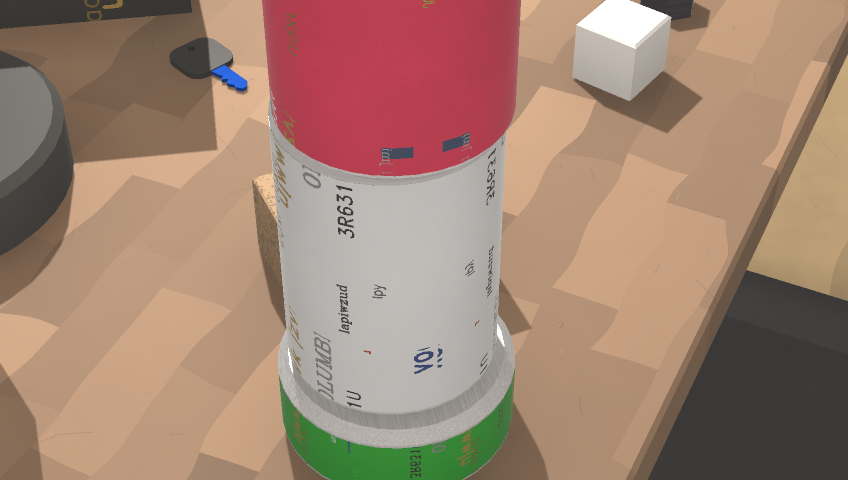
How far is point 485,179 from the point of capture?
0.46m

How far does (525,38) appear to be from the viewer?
2.440 feet

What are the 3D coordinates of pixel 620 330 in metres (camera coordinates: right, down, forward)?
(0.077, 0.036, 0.595)

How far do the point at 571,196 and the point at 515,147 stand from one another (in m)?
0.04

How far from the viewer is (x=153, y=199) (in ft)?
2.15

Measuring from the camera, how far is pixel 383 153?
426 millimetres

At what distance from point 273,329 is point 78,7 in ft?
0.79

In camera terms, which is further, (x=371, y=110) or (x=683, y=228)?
(x=683, y=228)

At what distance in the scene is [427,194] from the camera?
44.9cm

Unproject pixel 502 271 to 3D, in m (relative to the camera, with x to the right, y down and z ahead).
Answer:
(0.032, 0.013, 0.620)

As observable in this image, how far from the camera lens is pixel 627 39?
688mm

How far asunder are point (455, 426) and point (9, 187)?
218mm

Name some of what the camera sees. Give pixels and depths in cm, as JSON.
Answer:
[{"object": "cube", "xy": [621, 47], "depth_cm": 68.9}]

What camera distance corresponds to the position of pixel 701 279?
617mm

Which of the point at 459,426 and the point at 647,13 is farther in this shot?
the point at 647,13

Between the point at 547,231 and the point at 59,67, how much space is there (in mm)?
255

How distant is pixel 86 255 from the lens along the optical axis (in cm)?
62.8
